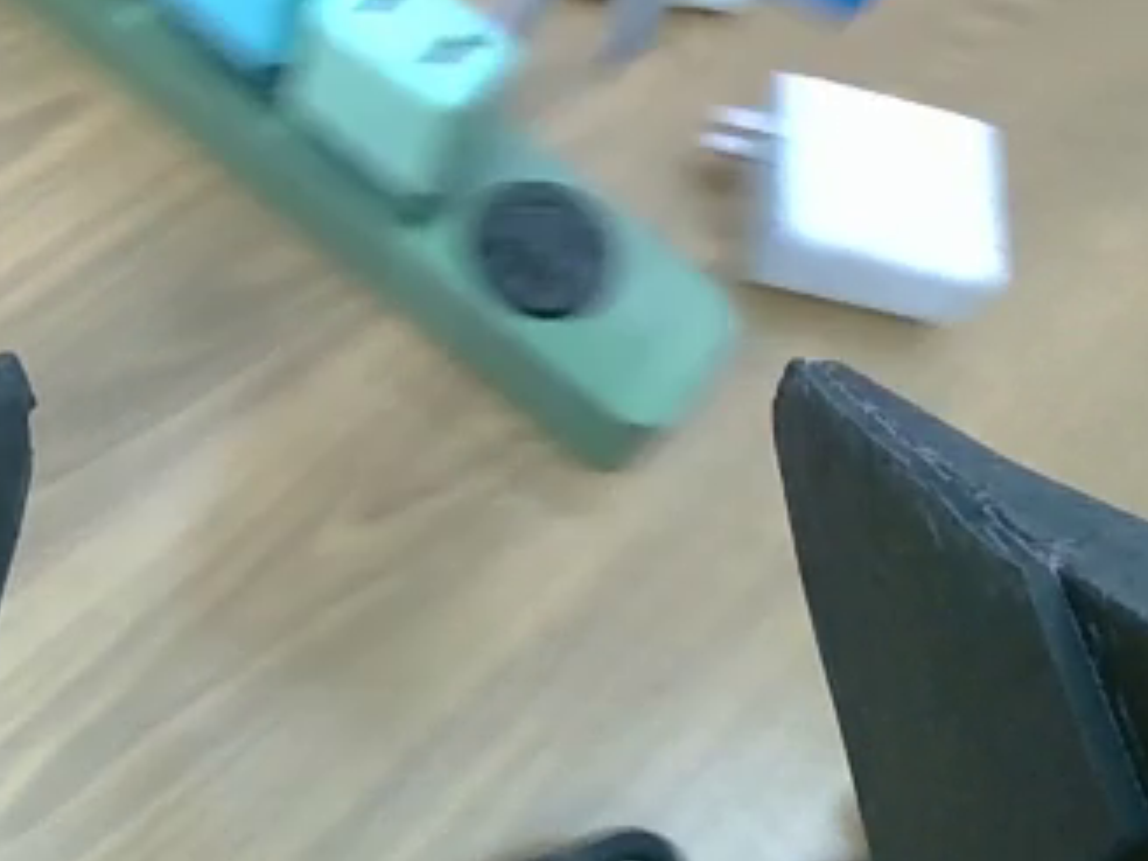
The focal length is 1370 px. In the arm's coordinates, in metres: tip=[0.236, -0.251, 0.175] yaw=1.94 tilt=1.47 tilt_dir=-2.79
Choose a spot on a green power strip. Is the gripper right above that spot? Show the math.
Green power strip: at (614, 372)
Where the gripper would land: (271, 733)
Offset right in the image ≈ 0.070 m
Offset up in the image ≈ 0.076 m
Image right, in the arm's axes = (cos(yaw), sin(yaw)) = (cos(1.94), sin(1.94)) = (-0.361, 0.933)
Image up, in the arm's axes = (-sin(yaw), cos(yaw)) = (-0.933, -0.361)
Move = offset right × image right + offset up × image up = 0.070 × (-0.361, 0.933) + 0.076 × (-0.933, -0.361) = (-0.096, 0.038) m
Target = tip + move = (0.236, -0.251) + (-0.096, 0.038) = (0.140, -0.213) m
Length of the move = √((-0.096)² + 0.038²) = 0.103 m
Lined up (within 0.02 m)? 0.103 ≥ 0.02, so no
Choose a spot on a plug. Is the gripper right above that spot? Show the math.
Plug: at (880, 197)
Where the gripper would land: (271, 733)
Offset right in the image ≈ 0.143 m
Offset up in the image ≈ 0.131 m
Image right, in the arm's axes = (cos(yaw), sin(yaw)) = (cos(1.94), sin(1.94)) = (-0.361, 0.933)
Image up, in the arm's axes = (-sin(yaw), cos(yaw)) = (-0.933, -0.361)
Move = offset right × image right + offset up × image up = 0.143 × (-0.361, 0.933) + 0.131 × (-0.933, -0.361) = (-0.174, 0.086) m
Target = tip + move = (0.236, -0.251) + (-0.174, 0.086) = (0.062, -0.165) m
Length of the move = √((-0.174)² + 0.086²) = 0.194 m
Lined up (within 0.02 m)? 0.194 ≥ 0.02, so no
